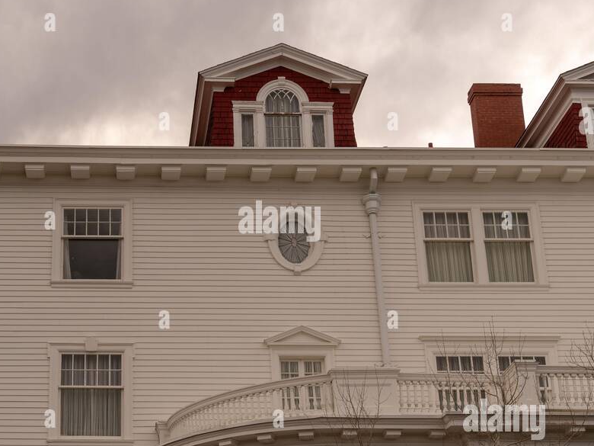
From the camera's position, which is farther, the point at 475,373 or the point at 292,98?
the point at 292,98

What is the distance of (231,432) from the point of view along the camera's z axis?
70.8ft

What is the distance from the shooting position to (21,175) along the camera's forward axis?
27.2 m

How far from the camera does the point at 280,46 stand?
2958cm

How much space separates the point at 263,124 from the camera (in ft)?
95.8

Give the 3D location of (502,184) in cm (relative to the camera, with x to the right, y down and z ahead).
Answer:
(533, -101, 2876)

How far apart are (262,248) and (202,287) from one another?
5.92 ft

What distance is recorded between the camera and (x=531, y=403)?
21587 millimetres

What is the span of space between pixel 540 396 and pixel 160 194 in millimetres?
10904

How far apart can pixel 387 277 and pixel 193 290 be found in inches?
189

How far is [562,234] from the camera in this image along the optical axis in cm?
2843

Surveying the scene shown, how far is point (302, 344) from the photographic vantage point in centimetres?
2630

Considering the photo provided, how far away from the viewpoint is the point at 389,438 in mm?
21319

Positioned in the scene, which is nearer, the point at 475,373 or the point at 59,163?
the point at 475,373

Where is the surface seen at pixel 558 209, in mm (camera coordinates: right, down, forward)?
(6794, -353, 28746)

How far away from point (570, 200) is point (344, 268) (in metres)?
6.41

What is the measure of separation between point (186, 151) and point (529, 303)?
930 cm

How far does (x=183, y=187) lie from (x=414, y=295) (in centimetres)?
639

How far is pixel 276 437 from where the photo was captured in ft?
70.1

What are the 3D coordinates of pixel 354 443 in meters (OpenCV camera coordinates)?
(1.11, 4.25, 21.17)

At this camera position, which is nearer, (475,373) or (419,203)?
(475,373)
